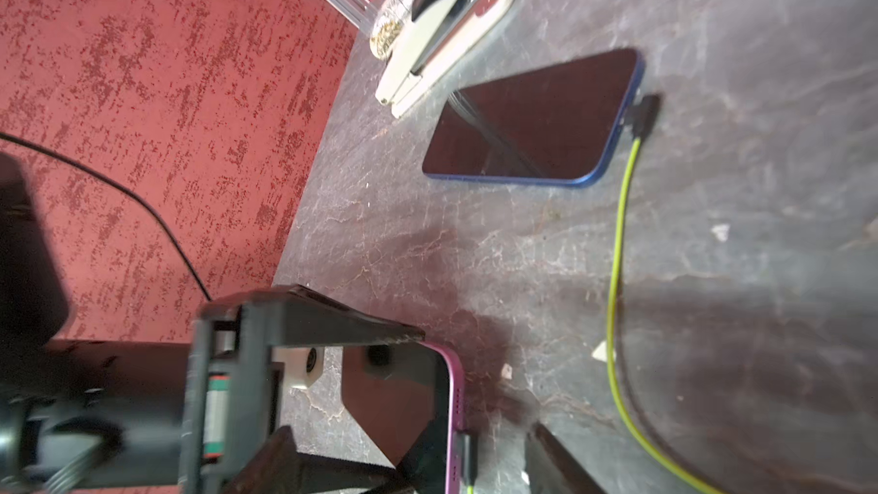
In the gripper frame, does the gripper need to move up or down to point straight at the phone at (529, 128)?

Up.

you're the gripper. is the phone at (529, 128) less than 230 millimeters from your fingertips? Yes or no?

Yes.

